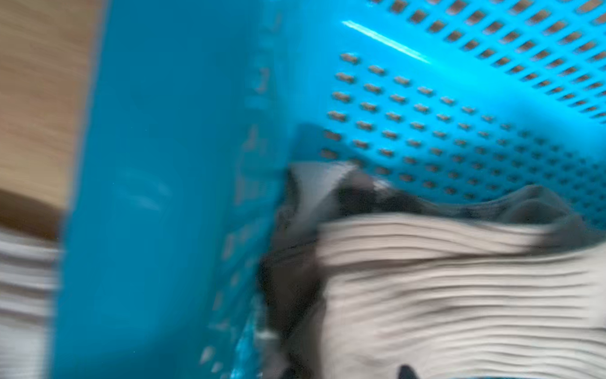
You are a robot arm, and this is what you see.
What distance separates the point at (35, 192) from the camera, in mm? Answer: 128 mm.
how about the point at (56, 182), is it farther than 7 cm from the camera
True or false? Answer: True.
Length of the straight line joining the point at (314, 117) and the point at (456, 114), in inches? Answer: 3.2 in.
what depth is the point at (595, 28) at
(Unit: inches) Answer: 4.4 in.
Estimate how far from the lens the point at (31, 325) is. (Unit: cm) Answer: 12.2 cm.
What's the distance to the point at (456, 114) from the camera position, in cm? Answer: 16.1 cm.
